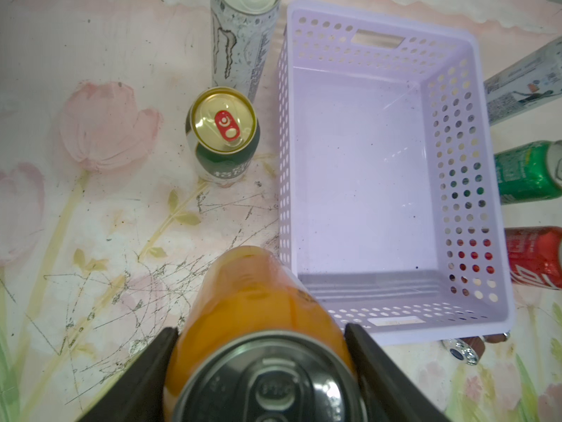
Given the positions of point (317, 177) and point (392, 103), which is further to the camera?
point (392, 103)

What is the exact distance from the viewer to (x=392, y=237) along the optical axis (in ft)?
1.151

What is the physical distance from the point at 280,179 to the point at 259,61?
0.122m

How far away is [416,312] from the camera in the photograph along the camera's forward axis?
0.302 metres

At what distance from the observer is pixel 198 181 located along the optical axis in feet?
0.946

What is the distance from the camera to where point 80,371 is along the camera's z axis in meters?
0.234

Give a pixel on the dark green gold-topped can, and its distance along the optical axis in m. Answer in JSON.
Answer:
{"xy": [222, 135], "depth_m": 0.187}

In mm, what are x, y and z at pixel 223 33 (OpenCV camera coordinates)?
(-48, -138, 189)

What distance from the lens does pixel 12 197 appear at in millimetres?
233

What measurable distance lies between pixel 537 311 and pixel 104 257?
2.042ft

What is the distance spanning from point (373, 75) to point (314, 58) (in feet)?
0.337

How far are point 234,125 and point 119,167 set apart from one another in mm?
172

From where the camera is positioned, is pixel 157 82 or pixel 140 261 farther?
pixel 157 82

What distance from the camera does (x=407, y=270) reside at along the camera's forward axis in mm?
352

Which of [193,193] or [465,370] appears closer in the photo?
[193,193]

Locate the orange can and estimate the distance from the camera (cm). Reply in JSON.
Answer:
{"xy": [256, 293], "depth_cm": 7.7}

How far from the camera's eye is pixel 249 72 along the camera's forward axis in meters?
0.231

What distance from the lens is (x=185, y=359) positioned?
6.5 cm

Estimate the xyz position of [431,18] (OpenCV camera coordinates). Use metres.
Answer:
(0.258, -0.313, 0.427)
